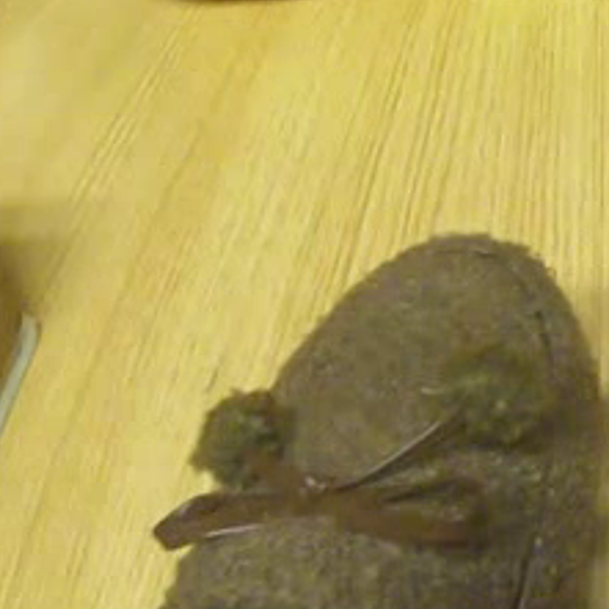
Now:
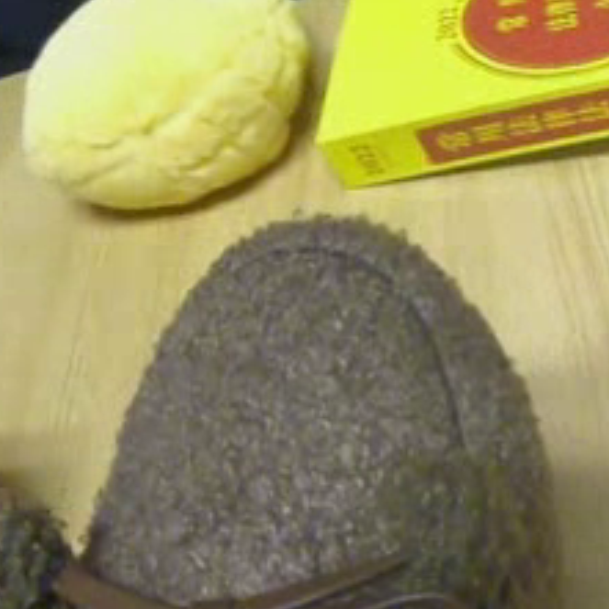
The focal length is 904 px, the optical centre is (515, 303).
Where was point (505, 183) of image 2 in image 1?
out of view
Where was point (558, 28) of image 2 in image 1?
out of view
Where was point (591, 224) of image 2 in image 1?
out of view
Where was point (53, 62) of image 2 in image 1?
out of view
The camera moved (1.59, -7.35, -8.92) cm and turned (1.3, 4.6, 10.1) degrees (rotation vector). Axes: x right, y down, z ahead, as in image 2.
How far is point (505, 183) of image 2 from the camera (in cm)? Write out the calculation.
Same point in image 1: out of view, so can't triangulate
Estimated depth ≈ 46.5 cm
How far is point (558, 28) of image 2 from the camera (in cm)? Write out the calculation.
Same point in image 1: out of view, so can't triangulate
Estimated depth ≈ 45.8 cm
